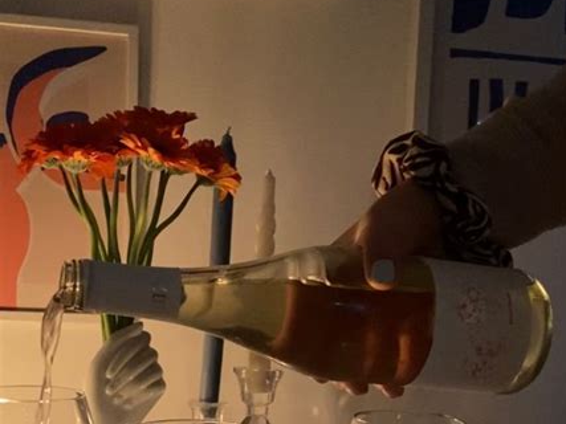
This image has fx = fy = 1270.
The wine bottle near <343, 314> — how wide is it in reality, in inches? 3.2 in.
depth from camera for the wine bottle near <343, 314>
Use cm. 80.1 cm.
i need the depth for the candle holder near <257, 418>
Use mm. 1000 mm.
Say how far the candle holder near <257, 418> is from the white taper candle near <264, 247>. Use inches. 5.3 in.
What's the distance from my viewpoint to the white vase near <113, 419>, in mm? 936 mm.
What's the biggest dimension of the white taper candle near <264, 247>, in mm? 156 mm.
